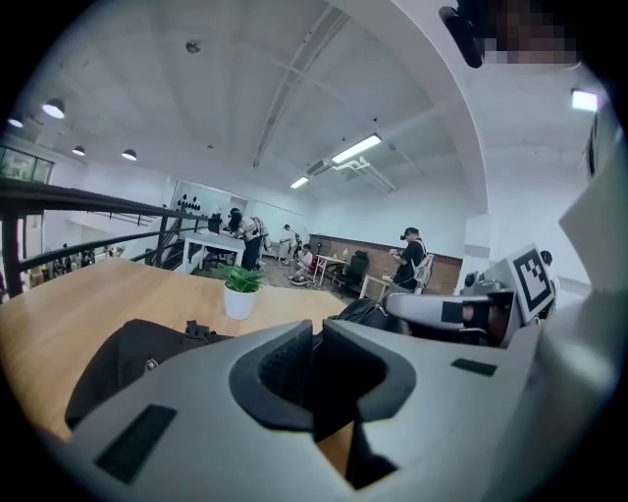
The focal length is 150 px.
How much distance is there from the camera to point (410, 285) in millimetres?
1681

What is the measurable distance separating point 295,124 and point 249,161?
121.44 inches

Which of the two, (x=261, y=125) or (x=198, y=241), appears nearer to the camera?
(x=198, y=241)

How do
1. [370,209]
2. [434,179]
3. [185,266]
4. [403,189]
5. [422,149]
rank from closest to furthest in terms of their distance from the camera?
[185,266], [422,149], [434,179], [403,189], [370,209]

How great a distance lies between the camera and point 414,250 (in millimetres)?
1722

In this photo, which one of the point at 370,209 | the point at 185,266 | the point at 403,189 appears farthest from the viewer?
the point at 370,209

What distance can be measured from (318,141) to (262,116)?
1.463m

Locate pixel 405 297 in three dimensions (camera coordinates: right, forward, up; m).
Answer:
(0.091, 0.129, -0.048)

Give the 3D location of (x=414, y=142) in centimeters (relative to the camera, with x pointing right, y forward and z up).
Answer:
(177.4, 198.0, 189.7)

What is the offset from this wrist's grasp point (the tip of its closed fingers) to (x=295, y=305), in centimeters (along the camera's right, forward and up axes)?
(-8.7, 49.9, -18.7)

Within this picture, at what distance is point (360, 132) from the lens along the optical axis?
241.4 centimetres

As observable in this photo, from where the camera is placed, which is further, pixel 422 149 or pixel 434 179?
pixel 434 179

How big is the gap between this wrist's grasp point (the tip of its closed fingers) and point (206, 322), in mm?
395

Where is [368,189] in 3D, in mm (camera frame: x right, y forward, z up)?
(1509, 3823, 1670)

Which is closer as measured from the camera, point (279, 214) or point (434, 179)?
point (434, 179)

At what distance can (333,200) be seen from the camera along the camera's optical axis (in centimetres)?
511.5

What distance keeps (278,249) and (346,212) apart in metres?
3.067

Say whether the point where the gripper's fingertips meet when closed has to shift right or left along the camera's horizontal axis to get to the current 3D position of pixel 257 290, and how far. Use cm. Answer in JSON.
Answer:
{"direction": "left", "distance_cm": 18.0}

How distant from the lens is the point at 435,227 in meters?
2.297

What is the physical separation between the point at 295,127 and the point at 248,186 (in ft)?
10.612

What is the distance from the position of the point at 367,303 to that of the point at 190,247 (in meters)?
3.072

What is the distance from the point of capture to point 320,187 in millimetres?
5272

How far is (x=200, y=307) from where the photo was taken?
0.375 meters

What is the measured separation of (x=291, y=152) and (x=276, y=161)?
960 mm

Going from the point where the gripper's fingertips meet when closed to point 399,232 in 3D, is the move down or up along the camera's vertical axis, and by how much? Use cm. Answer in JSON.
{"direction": "up", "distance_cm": 41.2}

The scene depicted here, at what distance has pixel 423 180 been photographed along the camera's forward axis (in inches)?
100.03

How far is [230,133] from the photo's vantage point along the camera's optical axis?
11.042 ft
